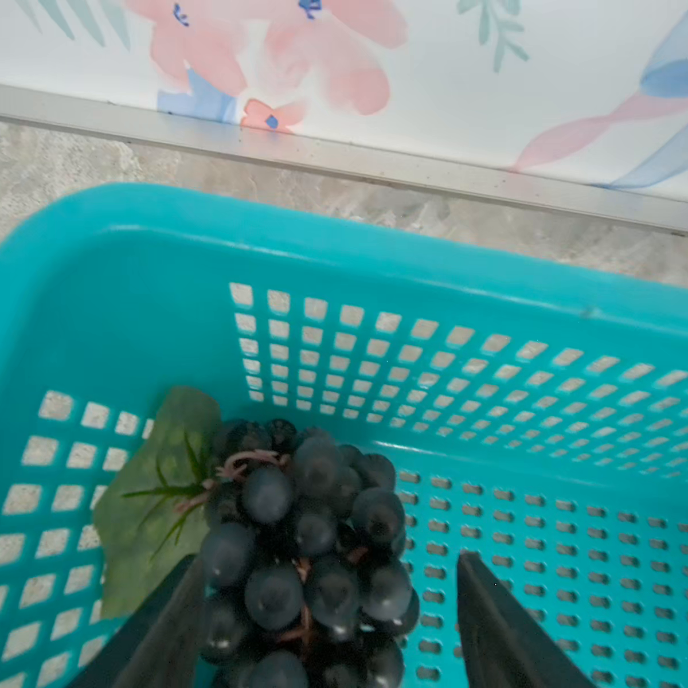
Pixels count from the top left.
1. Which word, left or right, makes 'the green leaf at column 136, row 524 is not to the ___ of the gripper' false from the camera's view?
left
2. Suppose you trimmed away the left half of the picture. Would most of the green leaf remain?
no
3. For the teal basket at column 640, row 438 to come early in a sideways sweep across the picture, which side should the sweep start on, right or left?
right
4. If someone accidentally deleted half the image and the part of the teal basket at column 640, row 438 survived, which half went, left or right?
left
